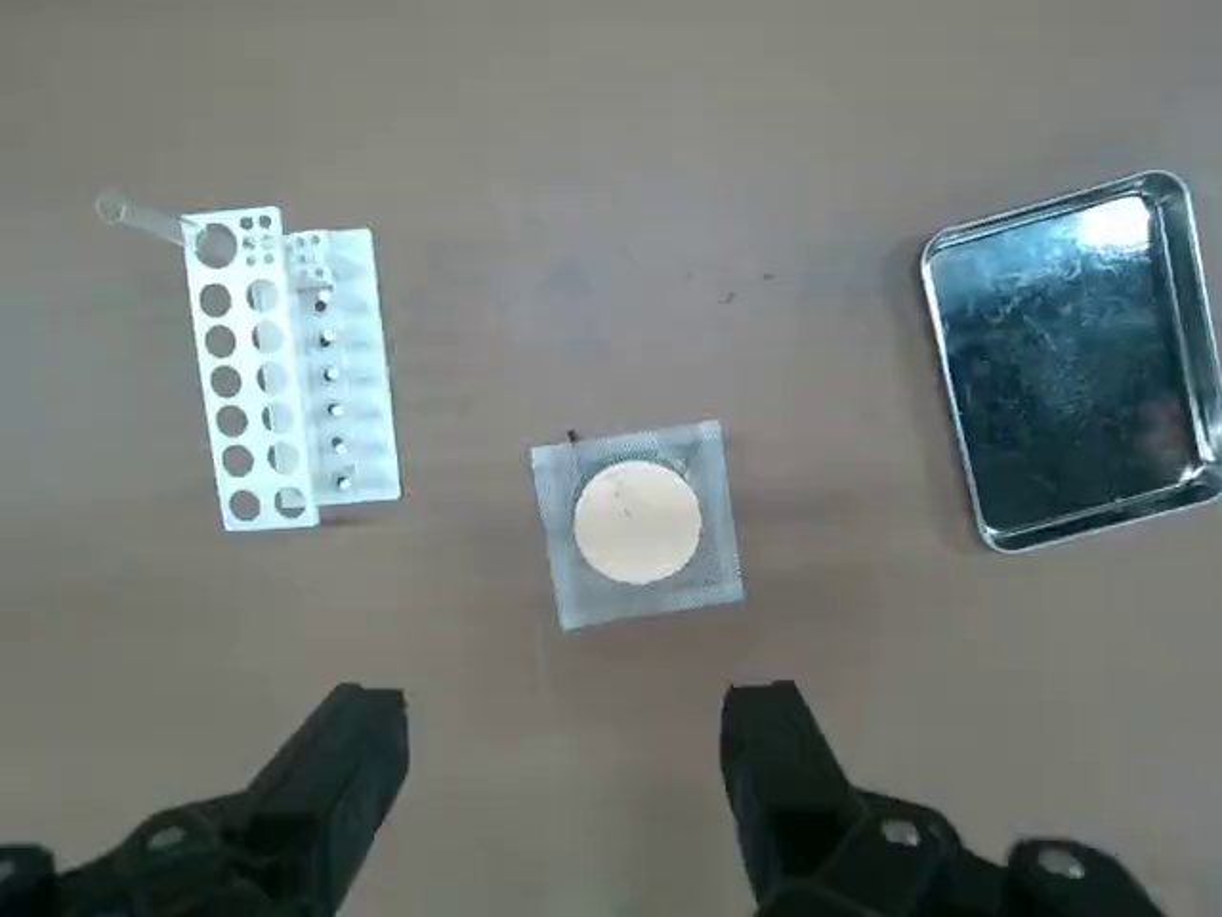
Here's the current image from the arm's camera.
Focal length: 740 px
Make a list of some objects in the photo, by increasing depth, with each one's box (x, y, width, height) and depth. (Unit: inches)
- clear test tube: [95, 189, 107, 57], 16.4 in
- metal tray: [922, 172, 300, 380], 23.1 in

